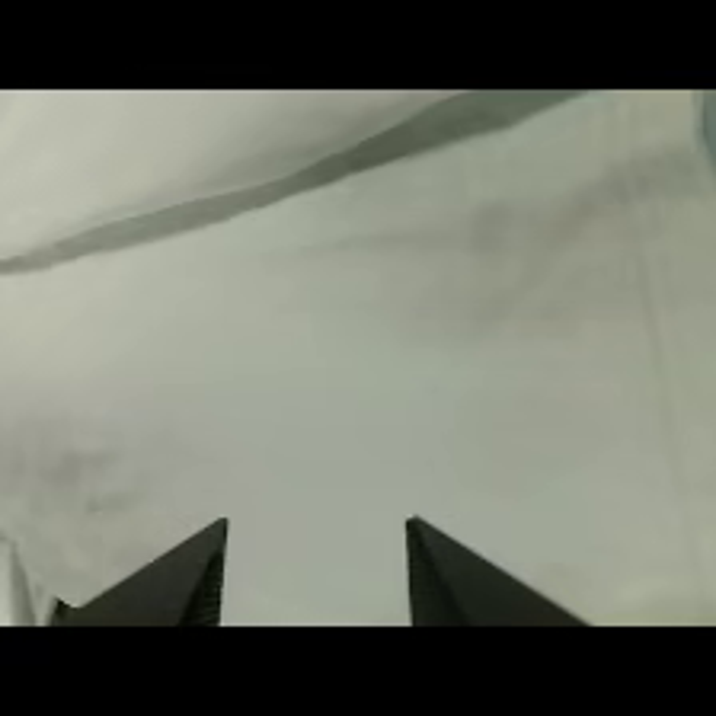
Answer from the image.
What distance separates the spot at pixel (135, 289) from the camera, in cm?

Its depth is about 36.5 centimeters.

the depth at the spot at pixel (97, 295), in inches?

Approximately 15.2 inches.

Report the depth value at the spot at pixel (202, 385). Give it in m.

0.350 meters.

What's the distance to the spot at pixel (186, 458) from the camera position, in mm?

Looks like 369 millimeters.

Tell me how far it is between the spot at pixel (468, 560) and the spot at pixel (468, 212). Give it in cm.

roughly 13.0 centimeters

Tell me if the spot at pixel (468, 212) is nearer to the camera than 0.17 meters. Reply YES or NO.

NO

